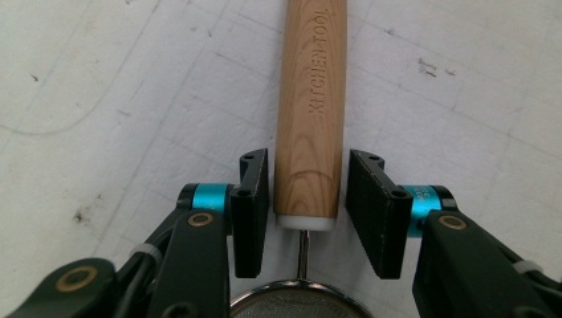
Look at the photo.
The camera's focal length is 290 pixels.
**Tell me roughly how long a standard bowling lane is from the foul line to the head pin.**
It is about 18 metres, or 60 feet, long.

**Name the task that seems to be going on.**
Picking up a kitchen utensil

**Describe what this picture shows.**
A kitchen tool with a wooden handle and a round metal end lies on a scuffed white surface with faint grid lines, between the black jaws of a gripper.

**How far into the scene is pixel [57, 145], counting from the camera?**
11.0cm

**Estimate how far from the lens the wooden handle near [309, 113] is.**
8.3cm

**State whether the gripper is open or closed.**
The gripper is open.

